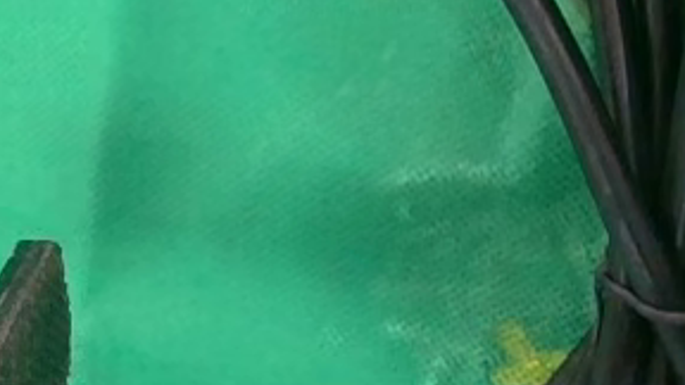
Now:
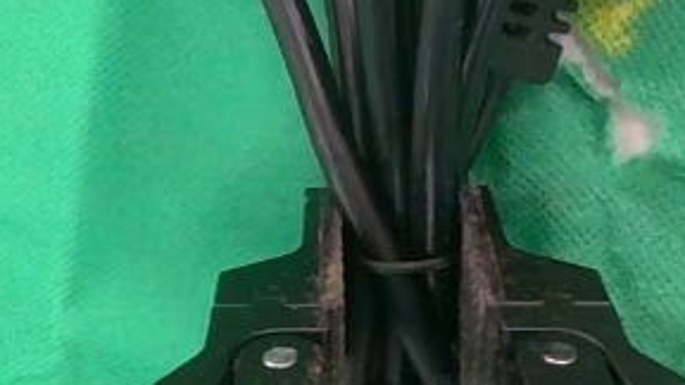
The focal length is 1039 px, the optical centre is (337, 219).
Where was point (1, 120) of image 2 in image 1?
[17, 116]
